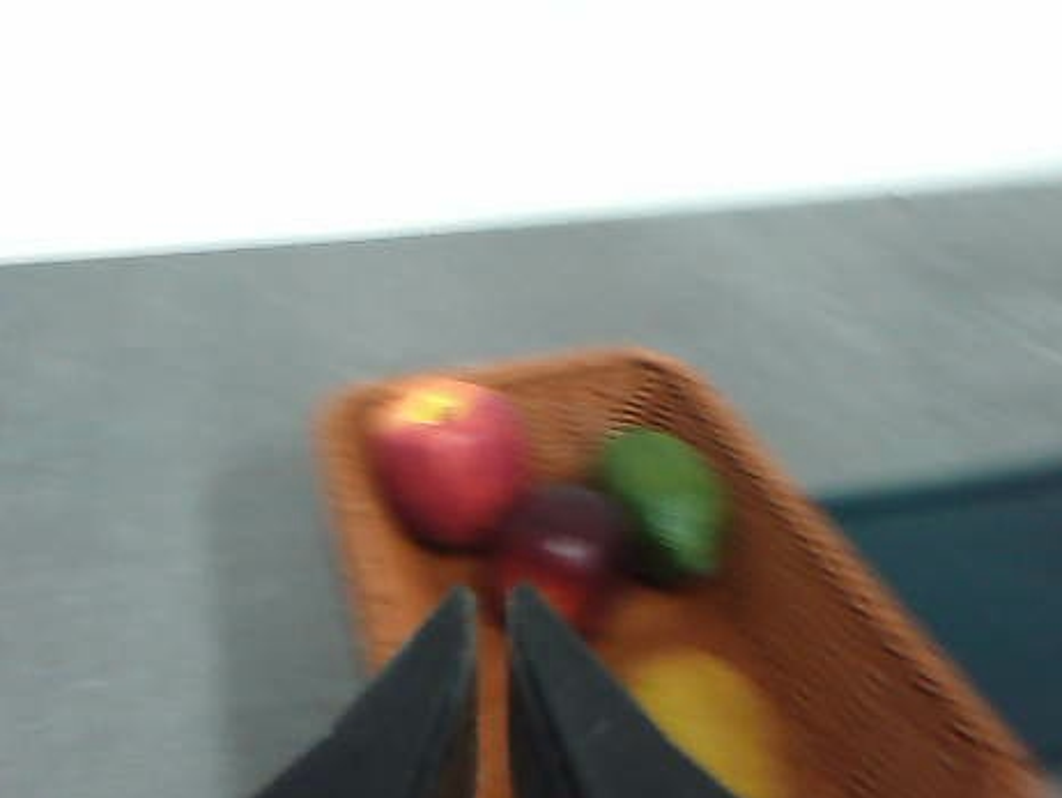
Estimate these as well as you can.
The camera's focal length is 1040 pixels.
Should a person facing the camera turn left to look at the wicker basket near (922, 796)? yes
Nudging the wicker basket near (922, 796) so it sits nearer the image's vertical centre line means moving it which way, right or left? left
